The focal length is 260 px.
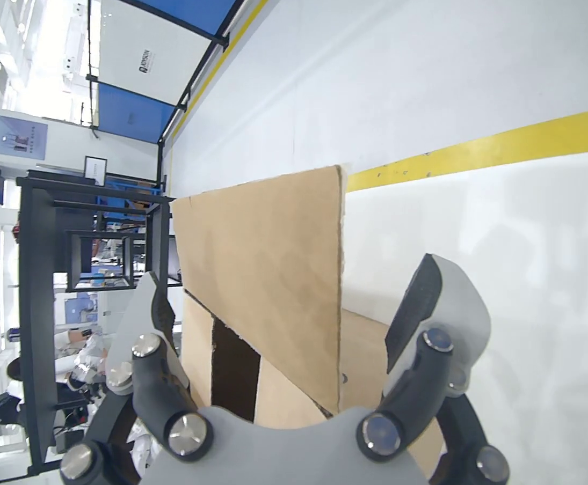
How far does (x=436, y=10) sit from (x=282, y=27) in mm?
1153

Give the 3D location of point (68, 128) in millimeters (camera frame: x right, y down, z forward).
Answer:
(-3235, -1615, 3621)

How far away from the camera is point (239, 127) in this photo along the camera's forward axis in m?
2.082

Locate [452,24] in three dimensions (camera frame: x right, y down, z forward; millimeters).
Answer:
(521, -713, 820)

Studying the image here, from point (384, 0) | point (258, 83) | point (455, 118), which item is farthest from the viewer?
point (258, 83)

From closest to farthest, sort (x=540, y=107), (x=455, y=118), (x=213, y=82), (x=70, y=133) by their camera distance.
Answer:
(x=540, y=107), (x=455, y=118), (x=213, y=82), (x=70, y=133)

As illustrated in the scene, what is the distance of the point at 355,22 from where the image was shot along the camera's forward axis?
117.8 cm

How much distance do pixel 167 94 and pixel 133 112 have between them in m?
0.687

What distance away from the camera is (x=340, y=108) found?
3.994ft

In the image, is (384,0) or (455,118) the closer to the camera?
(455,118)

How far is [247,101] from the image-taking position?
1.987m

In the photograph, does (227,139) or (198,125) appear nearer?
(227,139)

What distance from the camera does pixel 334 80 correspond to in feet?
4.142

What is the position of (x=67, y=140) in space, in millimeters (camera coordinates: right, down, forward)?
(-3230, -1435, 3602)

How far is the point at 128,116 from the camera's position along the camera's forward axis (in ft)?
11.697

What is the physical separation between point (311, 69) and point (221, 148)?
3.927 feet

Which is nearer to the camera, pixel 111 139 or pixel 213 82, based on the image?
pixel 213 82

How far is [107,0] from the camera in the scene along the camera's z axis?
6.483ft

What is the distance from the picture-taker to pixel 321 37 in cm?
136.6

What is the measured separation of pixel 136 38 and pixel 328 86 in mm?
2274

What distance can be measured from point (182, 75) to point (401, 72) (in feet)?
9.196

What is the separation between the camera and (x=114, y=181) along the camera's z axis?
378.4 cm

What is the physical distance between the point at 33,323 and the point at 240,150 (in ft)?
5.468
